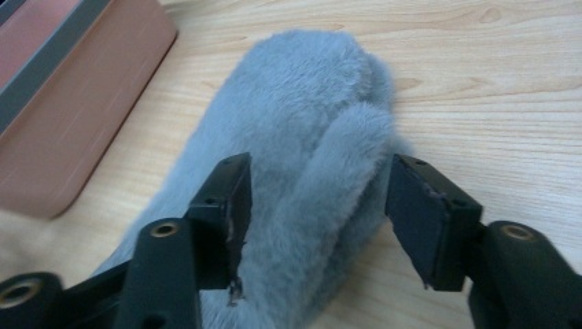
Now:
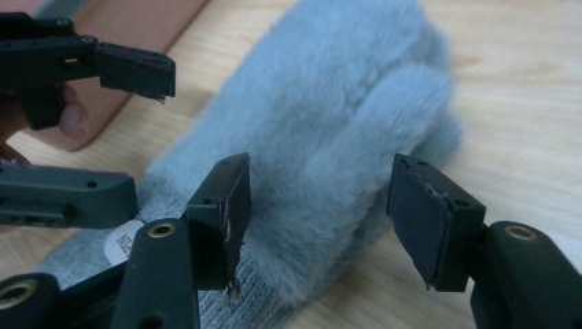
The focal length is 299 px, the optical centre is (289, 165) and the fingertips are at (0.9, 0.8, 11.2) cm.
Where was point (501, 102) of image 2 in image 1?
[444, 119]
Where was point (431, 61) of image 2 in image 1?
[374, 98]
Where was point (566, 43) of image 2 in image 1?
[490, 58]
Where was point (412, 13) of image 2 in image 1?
[351, 56]
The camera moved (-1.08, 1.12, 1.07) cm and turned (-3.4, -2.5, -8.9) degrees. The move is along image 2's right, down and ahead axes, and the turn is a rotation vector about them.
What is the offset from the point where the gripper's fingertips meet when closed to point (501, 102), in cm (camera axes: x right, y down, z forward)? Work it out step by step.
Match in image 1: (444, 119)
Lens distortion: small
Corrected for the turn = (444, 119) rotated by (3.4, 2.5, 8.9) degrees = (469, 126)
Shift in x = 469 - 501 = -32 px
Pixels from centre = 469 - 289 = 180 px
Depth = (focal length × move right - pixels from centre × move ahead) / shift = (299 × (-1.08) - 180 × 1.07) / (-32) = (-322.92 - 192.6) / (-32) = -515.52 / (-32) = 16.1 cm
Right of the camera = (x - centre x) × depth / focal length = (501 - 289) × 16.1 / 299 = 11.4 cm
Down from the camera = (y - centre y) × depth / focal length = (102 - 165) × 16.1 / 299 = -3.4 cm
From the fingertips = (right, down, depth) - fingertips = (11.4, -3.4, 16.1) - (0.9, 0.8, 11.2) = (10.5, -4.2, 4.9) cm
Is that point where the fingertips would close? no
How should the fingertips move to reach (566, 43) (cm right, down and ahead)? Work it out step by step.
Match in image 1: (490, 58)
Lens distortion: small
Corrected for the turn = (490, 58) rotated by (3.4, 2.5, 8.9) degrees = (530, 69)
Shift in x = 530 - 566 = -36 px
Pixels from centre = 530 - 289 = 241 px
Depth = (focal length × move right - pixels from centre × move ahead) / shift = (299 × (-1.08) - 241 × 1.07) / (-36) = (-322.92 - 257.87) / (-36) = -580.79 / (-36) = 16.1 cm
Right of the camera = (x - centre x) × depth / focal length = (566 - 289) × 16.1 / 299 = 14.9 cm
Down from the camera = (y - centre y) × depth / focal length = (43 - 165) × 16.1 / 299 = -6.6 cm
From the fingertips = (right, down, depth) - fingertips = (14.9, -6.6, 16.1) - (0.9, 0.8, 11.2) = (14.0, -7.4, 4.9) cm
Is that point where the fingertips would close? no
